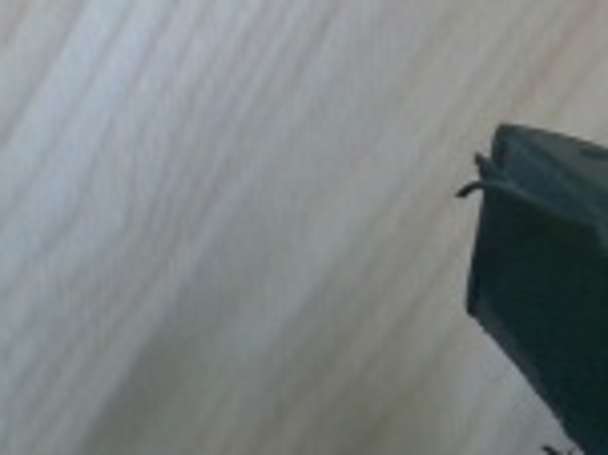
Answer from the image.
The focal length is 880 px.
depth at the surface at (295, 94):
0.15 meters.
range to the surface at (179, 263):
0.14 meters.
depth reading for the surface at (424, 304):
0.14 meters.
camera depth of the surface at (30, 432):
0.13 meters.
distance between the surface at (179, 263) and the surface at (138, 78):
0.03 meters.
